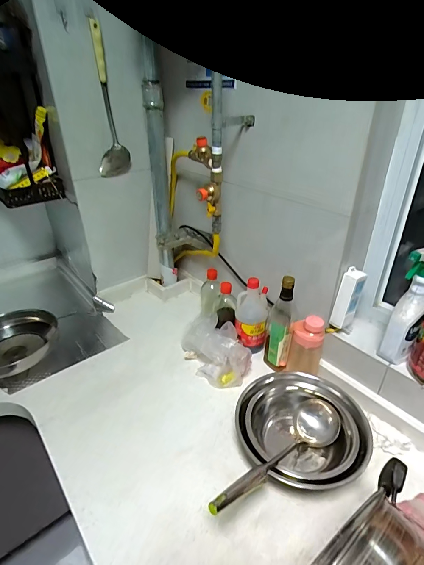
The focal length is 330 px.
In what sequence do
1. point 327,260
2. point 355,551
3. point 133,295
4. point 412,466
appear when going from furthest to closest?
point 133,295 > point 327,260 > point 412,466 > point 355,551

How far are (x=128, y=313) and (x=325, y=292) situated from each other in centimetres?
60.1

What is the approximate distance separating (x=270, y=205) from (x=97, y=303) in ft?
1.984

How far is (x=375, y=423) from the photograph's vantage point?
26.31 inches

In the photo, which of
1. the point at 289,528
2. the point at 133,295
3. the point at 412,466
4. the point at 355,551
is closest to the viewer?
the point at 355,551

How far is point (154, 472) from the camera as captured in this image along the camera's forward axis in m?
0.614

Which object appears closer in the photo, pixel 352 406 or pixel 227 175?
pixel 352 406

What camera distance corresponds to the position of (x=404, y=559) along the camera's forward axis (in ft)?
1.067

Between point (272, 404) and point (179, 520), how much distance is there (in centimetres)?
27.1

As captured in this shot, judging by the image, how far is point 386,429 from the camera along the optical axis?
0.662 metres

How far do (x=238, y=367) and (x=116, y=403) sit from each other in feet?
0.950

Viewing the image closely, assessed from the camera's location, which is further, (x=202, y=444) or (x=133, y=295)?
(x=133, y=295)

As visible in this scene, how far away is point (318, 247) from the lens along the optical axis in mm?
786

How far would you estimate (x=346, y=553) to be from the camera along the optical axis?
1.059 ft

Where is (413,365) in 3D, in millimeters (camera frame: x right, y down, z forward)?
(392, 162, 644)

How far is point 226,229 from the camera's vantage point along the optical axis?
0.980 meters

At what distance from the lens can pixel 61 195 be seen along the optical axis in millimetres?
968

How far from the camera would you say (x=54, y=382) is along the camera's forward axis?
0.802 meters

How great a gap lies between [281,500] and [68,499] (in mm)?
367

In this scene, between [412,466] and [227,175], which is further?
[227,175]

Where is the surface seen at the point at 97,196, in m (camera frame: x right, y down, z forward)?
(-0.337, -0.252, 0.972)

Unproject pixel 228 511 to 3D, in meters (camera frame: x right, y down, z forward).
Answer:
(0.028, 0.387, 0.559)

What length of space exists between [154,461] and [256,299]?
1.381ft
